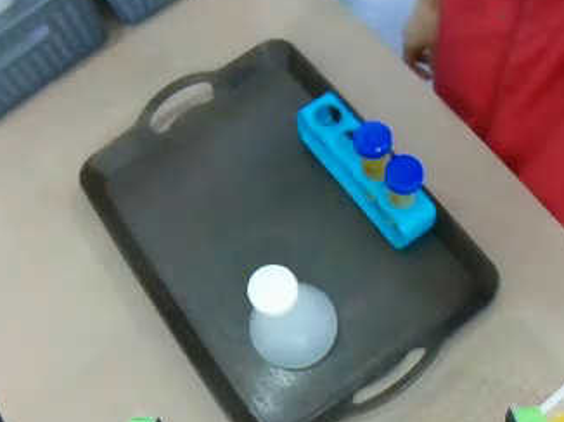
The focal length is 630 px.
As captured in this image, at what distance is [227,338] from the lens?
606 millimetres

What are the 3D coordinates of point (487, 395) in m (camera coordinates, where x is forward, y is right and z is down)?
(0.551, 0.191, 0.172)

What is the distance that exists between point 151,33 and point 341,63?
0.832 feet

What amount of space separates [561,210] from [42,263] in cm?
57.4

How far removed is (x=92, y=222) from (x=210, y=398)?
242 millimetres

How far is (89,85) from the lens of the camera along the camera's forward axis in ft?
2.517

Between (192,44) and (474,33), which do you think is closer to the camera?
(474,33)

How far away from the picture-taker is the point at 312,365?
58.4 cm

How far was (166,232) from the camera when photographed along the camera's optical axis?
0.661 m

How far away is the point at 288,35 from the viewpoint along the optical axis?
0.750m

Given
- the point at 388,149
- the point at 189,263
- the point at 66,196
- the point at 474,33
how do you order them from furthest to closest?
the point at 66,196
the point at 189,263
the point at 474,33
the point at 388,149

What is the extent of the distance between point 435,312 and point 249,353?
18.4cm

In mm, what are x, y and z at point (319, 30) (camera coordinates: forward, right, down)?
(747, 43, -221)

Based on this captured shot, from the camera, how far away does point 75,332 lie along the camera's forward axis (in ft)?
2.089

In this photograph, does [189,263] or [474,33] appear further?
[189,263]

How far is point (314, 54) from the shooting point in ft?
2.403

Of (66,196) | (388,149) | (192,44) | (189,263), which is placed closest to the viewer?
(388,149)

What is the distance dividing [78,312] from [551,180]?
1.700 ft

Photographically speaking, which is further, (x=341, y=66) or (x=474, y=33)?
(x=341, y=66)

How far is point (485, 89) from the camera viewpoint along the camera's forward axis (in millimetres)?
627

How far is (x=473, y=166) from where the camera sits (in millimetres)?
645

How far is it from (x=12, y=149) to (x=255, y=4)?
35.7 cm

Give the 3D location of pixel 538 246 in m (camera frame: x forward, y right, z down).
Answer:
(0.601, 0.260, 0.034)
